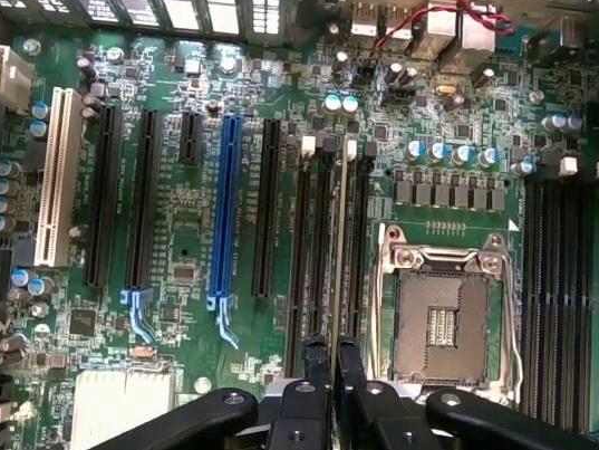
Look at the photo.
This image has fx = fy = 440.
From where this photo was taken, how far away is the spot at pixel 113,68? 8.9 in
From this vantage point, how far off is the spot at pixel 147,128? 8.4 in
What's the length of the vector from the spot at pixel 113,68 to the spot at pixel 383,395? 8.1 in
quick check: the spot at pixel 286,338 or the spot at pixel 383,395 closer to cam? the spot at pixel 383,395
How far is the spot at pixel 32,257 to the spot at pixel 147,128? 3.3 in
